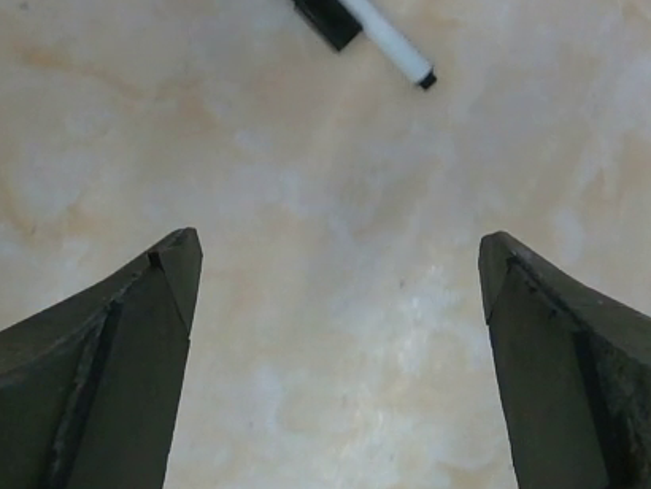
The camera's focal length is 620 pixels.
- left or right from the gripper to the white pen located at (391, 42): Right.
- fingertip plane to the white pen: 0.099 metres.
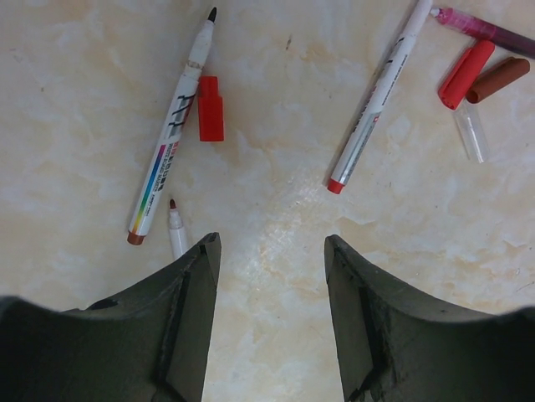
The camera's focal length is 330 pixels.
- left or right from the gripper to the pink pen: Right.
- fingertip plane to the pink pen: 0.121 metres.
